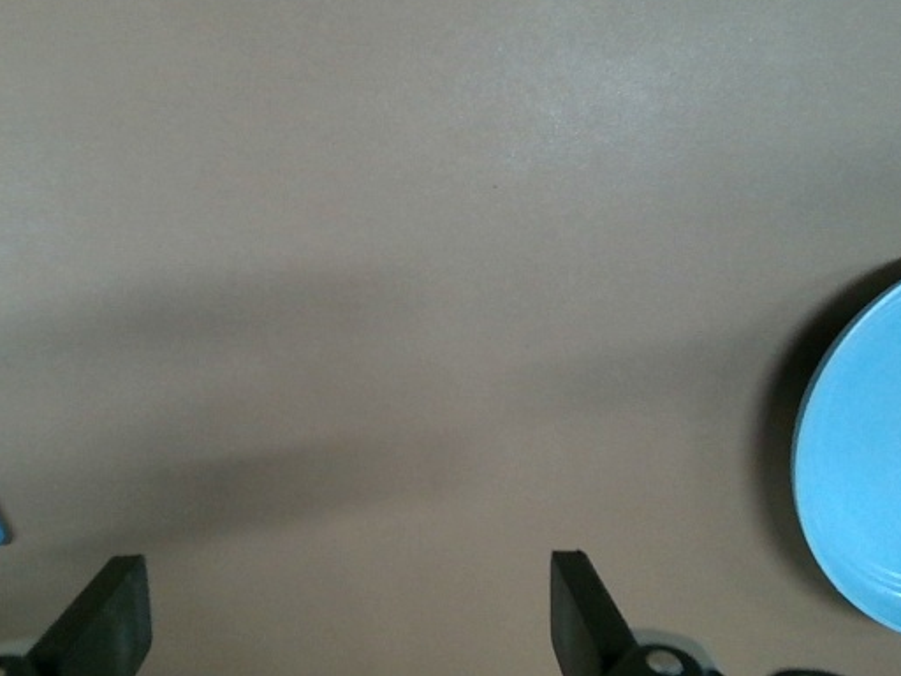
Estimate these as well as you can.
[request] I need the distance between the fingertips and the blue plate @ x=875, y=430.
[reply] 29.4 cm
